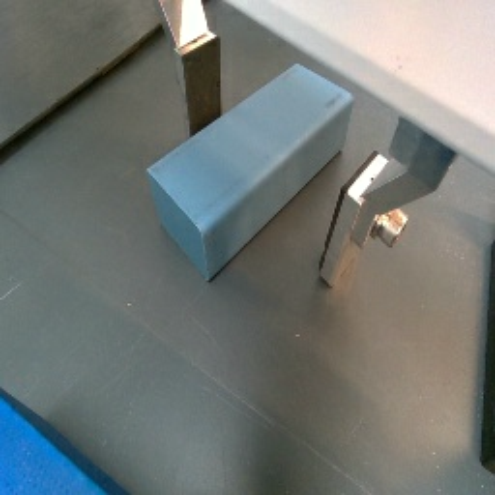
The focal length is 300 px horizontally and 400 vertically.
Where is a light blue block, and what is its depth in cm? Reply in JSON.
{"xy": [213, 194], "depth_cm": 12.1}
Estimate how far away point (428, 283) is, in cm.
12.8
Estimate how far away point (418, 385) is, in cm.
10.7
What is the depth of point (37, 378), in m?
0.113
